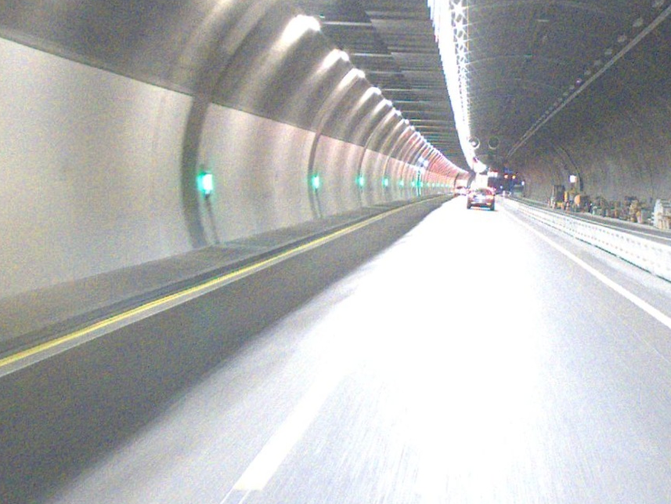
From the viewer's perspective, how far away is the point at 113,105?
2097cm

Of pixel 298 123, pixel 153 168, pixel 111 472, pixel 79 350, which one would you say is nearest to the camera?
pixel 111 472

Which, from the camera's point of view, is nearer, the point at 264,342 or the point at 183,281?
the point at 264,342

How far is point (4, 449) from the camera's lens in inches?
303

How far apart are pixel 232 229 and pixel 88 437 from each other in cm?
2268

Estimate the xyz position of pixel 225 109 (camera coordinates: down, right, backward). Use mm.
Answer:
(-3097, -2480, -29222)

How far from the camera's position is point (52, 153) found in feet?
60.1

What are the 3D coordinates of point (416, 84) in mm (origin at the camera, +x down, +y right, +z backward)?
(-6364, 3231, -50381)

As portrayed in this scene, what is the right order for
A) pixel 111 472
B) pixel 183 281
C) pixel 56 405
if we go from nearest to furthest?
pixel 111 472 → pixel 56 405 → pixel 183 281

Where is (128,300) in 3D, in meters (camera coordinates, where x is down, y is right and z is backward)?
(0.56, -2.52, -16.07)

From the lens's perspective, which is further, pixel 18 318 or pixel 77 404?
pixel 18 318

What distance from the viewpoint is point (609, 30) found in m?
50.0

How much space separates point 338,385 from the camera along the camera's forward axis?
985 centimetres

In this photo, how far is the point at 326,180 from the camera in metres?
52.0

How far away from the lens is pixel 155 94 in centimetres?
2321

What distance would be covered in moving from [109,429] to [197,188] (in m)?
19.6

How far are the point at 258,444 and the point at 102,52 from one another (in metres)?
12.8

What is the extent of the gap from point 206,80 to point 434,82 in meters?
24.8

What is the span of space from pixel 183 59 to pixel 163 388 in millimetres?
14897

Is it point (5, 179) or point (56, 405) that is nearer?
point (56, 405)

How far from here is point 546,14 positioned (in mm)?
47800

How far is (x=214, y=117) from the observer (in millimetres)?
28568

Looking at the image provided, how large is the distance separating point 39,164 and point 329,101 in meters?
27.6
